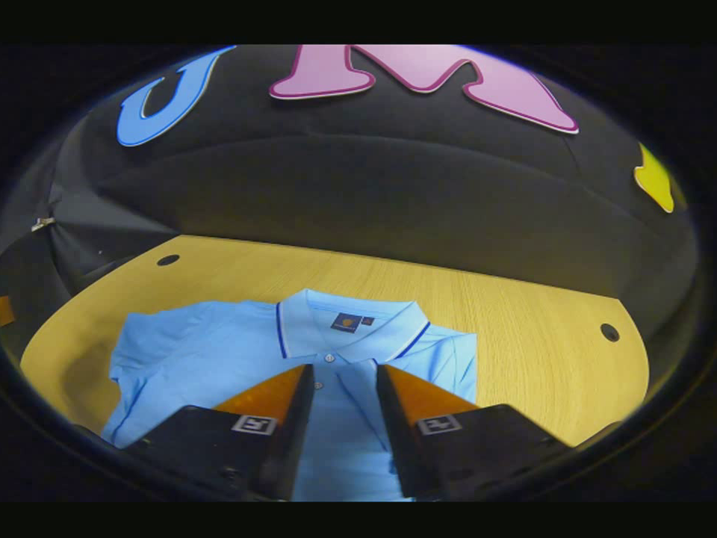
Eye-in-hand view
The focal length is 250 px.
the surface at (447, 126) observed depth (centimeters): 21.7
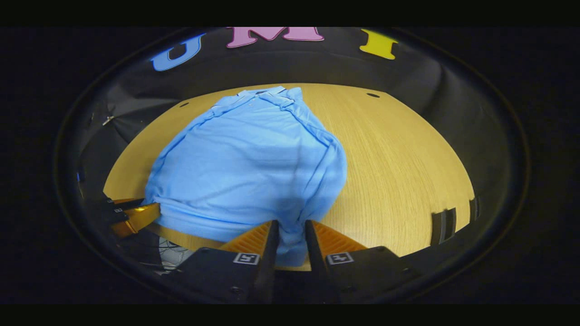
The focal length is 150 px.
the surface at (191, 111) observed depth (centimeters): 43.1
